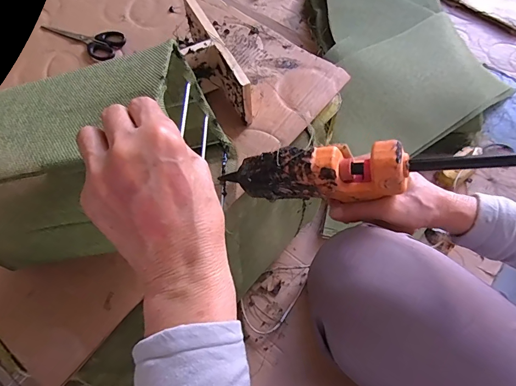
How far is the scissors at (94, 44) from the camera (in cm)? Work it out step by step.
Edge pixels: (40, 28), (124, 34)
True span across the line of sight ~ 13.8 cm
Span in the image = sqrt((124 - 40)**2 + (34 - 28)**2) = 84 px
Focal length ~ 360 px
Distance = focal length * true span / span in the image = 360 * 13.8 / 84 = 59.1 cm
